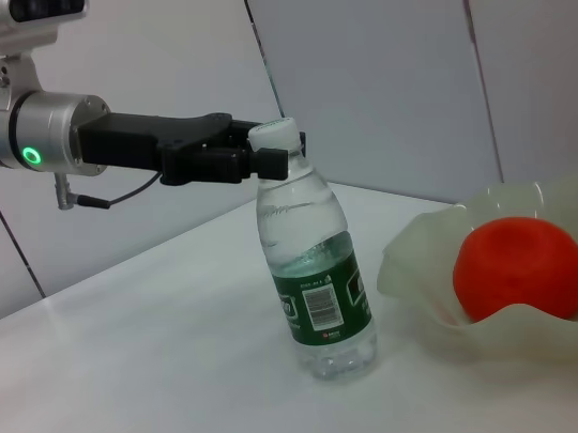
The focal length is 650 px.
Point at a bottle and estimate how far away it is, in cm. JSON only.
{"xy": [305, 240], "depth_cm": 40.9}
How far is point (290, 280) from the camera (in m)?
0.42
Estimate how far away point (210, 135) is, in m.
0.40
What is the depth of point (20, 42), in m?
0.42
